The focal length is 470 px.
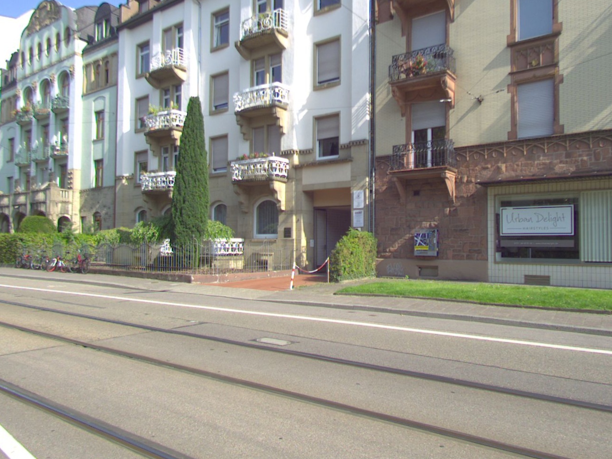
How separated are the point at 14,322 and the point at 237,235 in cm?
1613

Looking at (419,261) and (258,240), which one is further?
(258,240)

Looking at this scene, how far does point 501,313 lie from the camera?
35.1 feet

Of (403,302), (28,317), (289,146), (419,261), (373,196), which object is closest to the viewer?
(28,317)

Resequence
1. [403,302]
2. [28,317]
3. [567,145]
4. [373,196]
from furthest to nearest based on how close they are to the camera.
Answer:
[373,196], [567,145], [403,302], [28,317]

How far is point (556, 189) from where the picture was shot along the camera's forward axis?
15760mm

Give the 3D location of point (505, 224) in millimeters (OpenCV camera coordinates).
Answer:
(7181, -163, 16716)

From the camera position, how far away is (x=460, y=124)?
17.9 meters

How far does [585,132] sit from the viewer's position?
15267 millimetres

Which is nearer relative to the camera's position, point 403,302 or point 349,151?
point 403,302

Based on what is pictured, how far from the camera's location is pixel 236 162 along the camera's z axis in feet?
81.0

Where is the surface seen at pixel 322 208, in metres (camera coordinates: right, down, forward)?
(0.83, -0.99, 22.53)

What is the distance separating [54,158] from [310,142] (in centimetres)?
2328

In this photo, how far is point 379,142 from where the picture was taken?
20.0 metres

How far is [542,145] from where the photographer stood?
16.1 metres

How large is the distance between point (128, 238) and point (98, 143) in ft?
44.1

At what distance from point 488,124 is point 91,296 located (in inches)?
578

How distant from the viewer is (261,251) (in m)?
23.6

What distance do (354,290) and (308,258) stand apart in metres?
8.45

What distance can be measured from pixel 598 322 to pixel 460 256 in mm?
8084

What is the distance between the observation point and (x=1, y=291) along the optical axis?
15.8 m

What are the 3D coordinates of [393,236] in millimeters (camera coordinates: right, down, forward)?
(3665, 263, 19463)

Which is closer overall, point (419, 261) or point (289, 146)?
point (419, 261)
